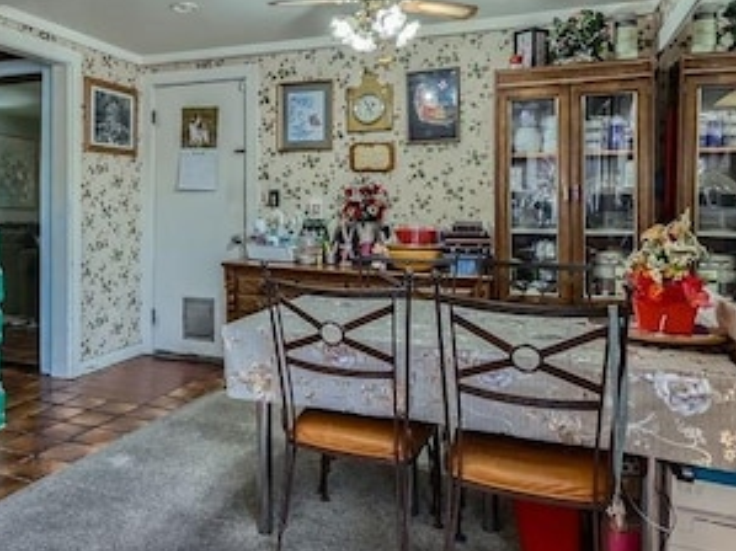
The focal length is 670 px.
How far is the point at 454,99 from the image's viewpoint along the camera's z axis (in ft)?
14.8

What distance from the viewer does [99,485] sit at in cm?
278

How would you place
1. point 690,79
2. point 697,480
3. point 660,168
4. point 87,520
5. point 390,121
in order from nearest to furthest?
point 697,480
point 87,520
point 690,79
point 660,168
point 390,121

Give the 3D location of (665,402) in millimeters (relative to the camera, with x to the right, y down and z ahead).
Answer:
(750, 314, 1994)

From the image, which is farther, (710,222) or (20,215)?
(20,215)

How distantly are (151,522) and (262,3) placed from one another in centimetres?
280

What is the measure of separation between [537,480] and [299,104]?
345 centimetres

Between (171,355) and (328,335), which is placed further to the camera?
(171,355)

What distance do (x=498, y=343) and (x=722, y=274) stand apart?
95cm

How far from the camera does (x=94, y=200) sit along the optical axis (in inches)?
178

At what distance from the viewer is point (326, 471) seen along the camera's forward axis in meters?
2.81

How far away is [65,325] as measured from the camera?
4349 millimetres

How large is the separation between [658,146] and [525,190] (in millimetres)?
702

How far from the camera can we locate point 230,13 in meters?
3.93

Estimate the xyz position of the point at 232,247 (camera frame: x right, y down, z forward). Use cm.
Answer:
(-106, -22, 500)

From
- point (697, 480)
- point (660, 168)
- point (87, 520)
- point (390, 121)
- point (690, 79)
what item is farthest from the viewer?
point (390, 121)

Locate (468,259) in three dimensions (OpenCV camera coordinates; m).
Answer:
(0.51, -0.11, 3.80)

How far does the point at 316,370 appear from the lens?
86.2 inches

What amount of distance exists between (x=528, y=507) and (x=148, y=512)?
4.48 ft

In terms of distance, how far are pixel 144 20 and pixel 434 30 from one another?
192cm

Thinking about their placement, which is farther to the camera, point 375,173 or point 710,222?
point 375,173

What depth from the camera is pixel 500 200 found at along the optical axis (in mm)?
4042

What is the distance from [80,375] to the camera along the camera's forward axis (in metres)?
4.47
